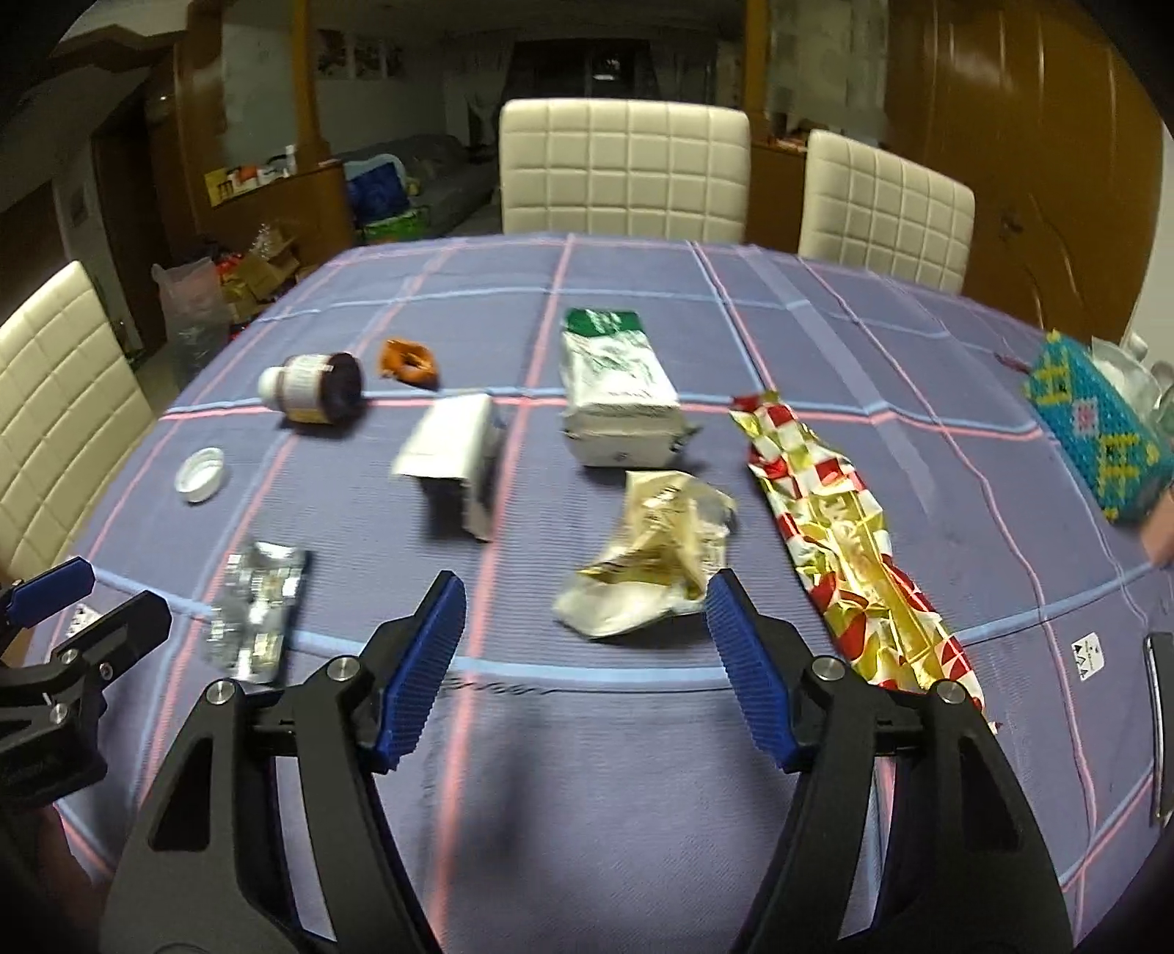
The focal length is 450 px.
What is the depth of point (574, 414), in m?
0.203
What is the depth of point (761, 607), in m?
0.175
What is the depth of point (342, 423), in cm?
26.0
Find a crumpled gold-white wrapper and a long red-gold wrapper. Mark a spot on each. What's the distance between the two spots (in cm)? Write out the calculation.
Crumpled gold-white wrapper: pixel (654, 566), depth: about 16.0 cm
Long red-gold wrapper: pixel (844, 529), depth: about 18.9 cm
Difference across the image: about 9.8 cm
Depth difference = 18.9 - 16.0 = 2.9 cm
Straight-line distance = sqrt(difference across the image^2 + depth difference^2) = sqrt(9.8^2 + 2.9^2) = 10.2 cm
